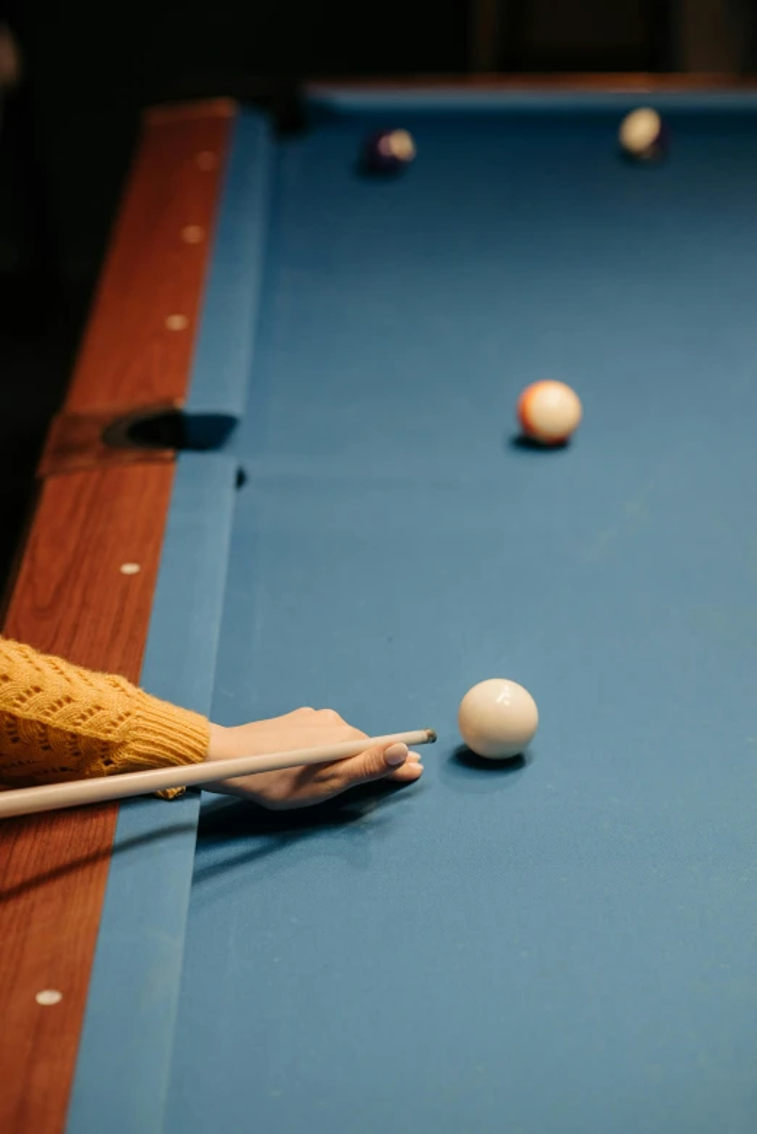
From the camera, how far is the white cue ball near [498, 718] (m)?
~1.40 meters

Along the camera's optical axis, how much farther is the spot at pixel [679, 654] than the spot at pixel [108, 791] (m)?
~0.24 meters

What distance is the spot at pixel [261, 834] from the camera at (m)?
~1.37 meters

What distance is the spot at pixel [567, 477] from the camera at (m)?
~1.77 meters

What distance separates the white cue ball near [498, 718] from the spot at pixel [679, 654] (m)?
~0.21 meters

